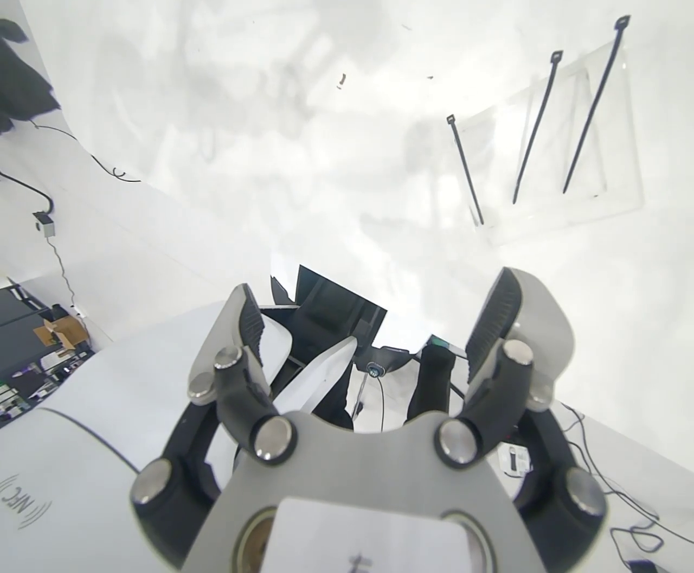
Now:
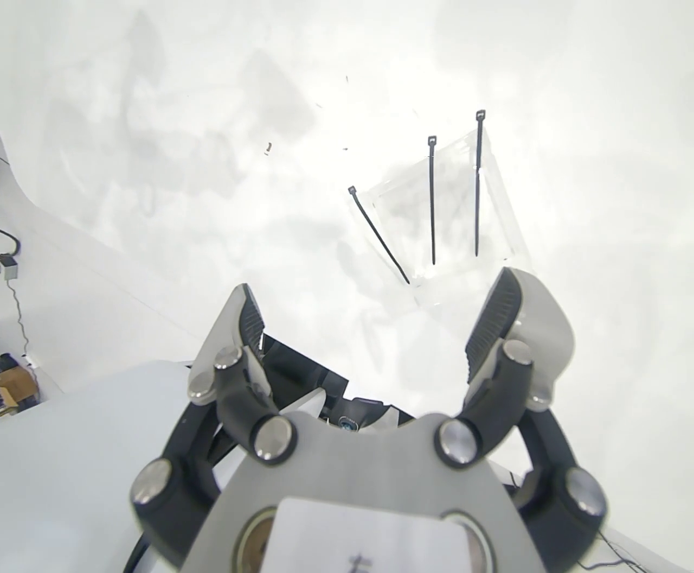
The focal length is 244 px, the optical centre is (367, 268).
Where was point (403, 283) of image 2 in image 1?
[476, 223]
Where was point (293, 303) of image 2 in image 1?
[356, 247]
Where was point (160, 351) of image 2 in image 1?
[192, 306]
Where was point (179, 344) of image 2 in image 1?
[209, 300]
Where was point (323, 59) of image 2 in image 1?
out of view
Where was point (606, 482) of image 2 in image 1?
[652, 407]
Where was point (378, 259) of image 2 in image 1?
[452, 200]
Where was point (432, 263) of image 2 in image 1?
[512, 203]
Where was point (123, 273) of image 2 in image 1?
[151, 231]
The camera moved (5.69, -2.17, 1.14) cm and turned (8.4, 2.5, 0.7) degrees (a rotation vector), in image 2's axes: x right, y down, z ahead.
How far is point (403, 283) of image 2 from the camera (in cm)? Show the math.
In image 1: (476, 223)
Lens distortion: small
Without the rotation = (476, 223) rotated by (-8.4, -2.5, -0.7) degrees = (462, 259)
Disparity in x = 462 - 403 = 59 px
Pixels from centre = 462 - 367 = 95 px
Depth = (focal length * move right - pixels from centre * move ahead) / disparity = (244 * 5.69 - 95 * 1.14) / 59 = (1388.36 - 108.3) / 59 = 1280.06 / 59 = 21.7 cm
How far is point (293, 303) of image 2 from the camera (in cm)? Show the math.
In image 1: (356, 247)
Lens distortion: small
Without the rotation = (356, 247) rotated by (-8.4, -2.5, -0.7) degrees = (345, 283)
Disparity in x = 345 - 293 = 52 px
Pixels from centre = 345 - 367 = -22 px
Depth = (focal length * move right - pixels from centre * move ahead) / disparity = (244 * 5.69 - (-22) * 1.14) / 52 = (1388.36 - (-25.08)) / 52 = 1413.44 / 52 = 27.2 cm
